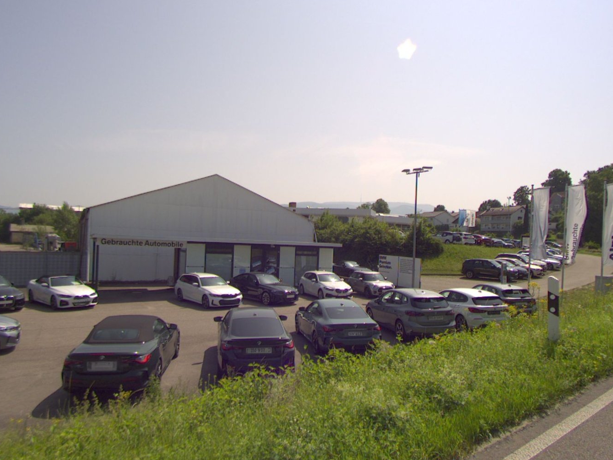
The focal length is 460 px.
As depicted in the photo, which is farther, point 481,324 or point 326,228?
point 326,228

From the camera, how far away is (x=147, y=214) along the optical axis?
31.6m

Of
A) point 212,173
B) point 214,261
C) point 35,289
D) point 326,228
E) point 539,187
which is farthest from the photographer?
point 326,228

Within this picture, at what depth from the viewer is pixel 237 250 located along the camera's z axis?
27.7 metres

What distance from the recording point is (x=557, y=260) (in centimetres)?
4622

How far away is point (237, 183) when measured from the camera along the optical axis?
34.7 metres

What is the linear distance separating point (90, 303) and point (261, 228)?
16638 millimetres

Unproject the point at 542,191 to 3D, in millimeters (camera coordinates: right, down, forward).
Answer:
(11778, -1827, 23027)

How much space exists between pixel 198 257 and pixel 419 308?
51.3 ft

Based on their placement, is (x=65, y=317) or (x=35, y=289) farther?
(x=35, y=289)

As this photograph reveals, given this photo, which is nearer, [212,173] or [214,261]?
[214,261]

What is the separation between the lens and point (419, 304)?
1472 centimetres

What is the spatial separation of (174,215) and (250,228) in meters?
5.90

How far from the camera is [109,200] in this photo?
3069 cm

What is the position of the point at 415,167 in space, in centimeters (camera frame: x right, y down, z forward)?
(664, -368, 2792)

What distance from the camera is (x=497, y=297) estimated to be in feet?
54.0

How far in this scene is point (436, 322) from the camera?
14.5m

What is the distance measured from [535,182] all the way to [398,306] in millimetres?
12842

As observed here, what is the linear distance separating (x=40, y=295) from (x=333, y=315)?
15.7m

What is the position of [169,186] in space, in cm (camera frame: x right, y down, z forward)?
(-980, -296, 3231)

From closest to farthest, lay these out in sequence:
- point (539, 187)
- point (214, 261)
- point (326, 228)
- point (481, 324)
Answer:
point (481, 324), point (539, 187), point (214, 261), point (326, 228)

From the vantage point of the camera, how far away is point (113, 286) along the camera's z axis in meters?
28.5

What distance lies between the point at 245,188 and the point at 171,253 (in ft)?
24.2
